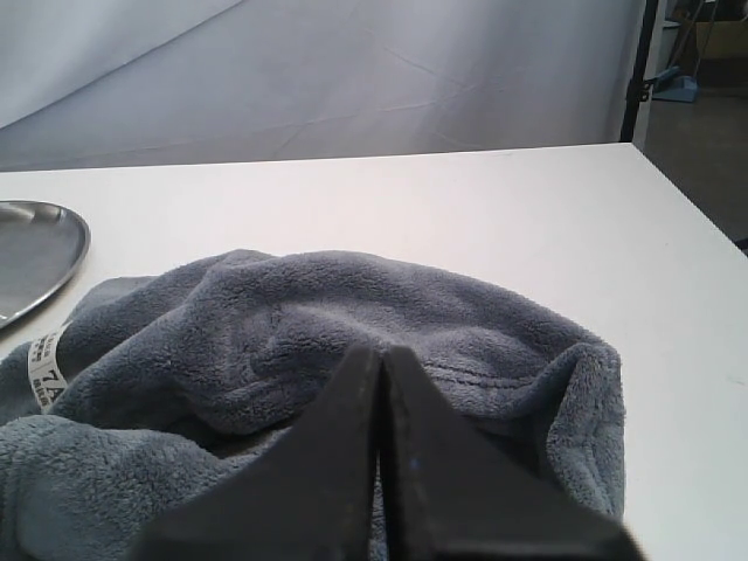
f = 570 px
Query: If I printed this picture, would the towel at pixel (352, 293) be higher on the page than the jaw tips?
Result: yes
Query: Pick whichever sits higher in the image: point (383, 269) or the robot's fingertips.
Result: point (383, 269)
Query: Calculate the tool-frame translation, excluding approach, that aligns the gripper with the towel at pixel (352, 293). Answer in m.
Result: left 0.009 meters; down 0.035 meters
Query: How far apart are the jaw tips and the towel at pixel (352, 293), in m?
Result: 0.146 meters
